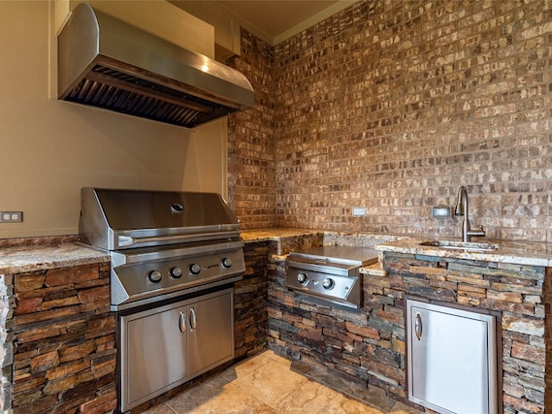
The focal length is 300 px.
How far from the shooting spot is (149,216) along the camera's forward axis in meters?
1.87

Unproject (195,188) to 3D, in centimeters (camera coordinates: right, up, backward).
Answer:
(-75, 17, -273)

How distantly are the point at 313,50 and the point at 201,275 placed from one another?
262 centimetres

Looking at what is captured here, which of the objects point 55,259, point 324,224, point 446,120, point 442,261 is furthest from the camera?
point 324,224

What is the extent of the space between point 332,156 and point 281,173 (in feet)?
2.22

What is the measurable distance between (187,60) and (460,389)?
2.46 metres

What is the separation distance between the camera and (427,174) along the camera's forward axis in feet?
7.93

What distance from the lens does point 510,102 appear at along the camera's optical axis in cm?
206

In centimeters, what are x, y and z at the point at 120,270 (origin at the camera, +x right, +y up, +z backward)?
(-83, -34, -157)

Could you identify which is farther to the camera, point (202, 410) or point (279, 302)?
point (279, 302)

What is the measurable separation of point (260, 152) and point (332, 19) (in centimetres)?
152

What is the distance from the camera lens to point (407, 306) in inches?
70.4

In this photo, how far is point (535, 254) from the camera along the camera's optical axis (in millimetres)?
1465

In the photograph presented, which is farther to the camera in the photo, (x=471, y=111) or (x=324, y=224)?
(x=324, y=224)

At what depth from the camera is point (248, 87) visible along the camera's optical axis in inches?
86.7

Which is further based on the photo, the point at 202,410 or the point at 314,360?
the point at 314,360

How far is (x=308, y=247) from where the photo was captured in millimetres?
2724

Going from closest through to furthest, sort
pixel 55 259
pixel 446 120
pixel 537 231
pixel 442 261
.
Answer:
pixel 55 259 < pixel 442 261 < pixel 537 231 < pixel 446 120

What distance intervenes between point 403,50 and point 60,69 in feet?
8.55

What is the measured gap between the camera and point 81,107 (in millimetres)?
2052

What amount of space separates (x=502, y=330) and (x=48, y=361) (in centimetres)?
223

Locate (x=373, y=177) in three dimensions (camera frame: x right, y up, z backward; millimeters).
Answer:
(893, 268, -2732)

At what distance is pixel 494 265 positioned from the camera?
4.99 ft
